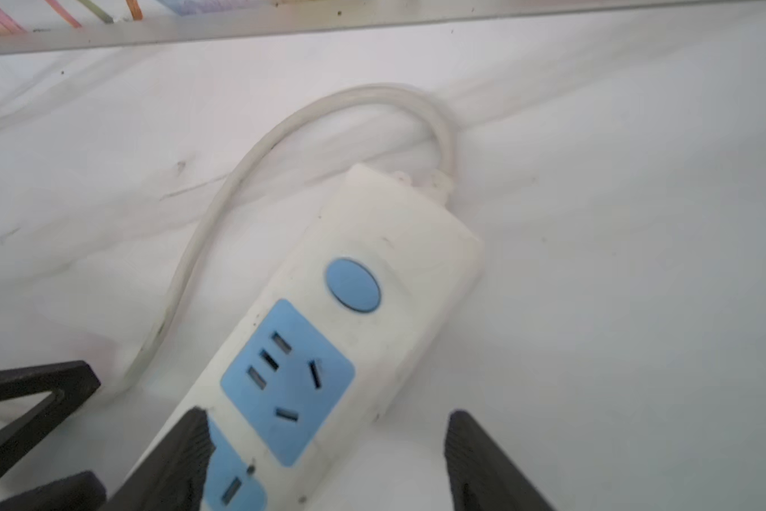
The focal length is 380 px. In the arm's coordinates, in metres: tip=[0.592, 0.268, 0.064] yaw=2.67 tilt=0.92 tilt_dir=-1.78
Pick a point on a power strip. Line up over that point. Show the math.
Power strip: at (384, 250)
Going straight down, the gripper lands at: (342, 435)
Gap right in the image: about 0.015 m
Gap up in the image: about 0.047 m
Image right, in the arm's axes = (cos(yaw), sin(yaw)) = (cos(2.67), sin(2.67)) = (-0.891, 0.454)
Image up, in the arm's axes = (-sin(yaw), cos(yaw)) = (-0.454, -0.891)
Move = gap right * image right + gap up * image up = 0.015 * (-0.891, 0.454) + 0.047 * (-0.454, -0.891) = (-0.035, -0.035) m
New position = tip + move = (0.592, 0.268) + (-0.035, -0.035) = (0.557, 0.233) m
Length of the move = sqrt((-0.035)^2 + (-0.035)^2) = 0.049 m
Already lined up (within 0.02 m)? 0.049 >= 0.02, so no
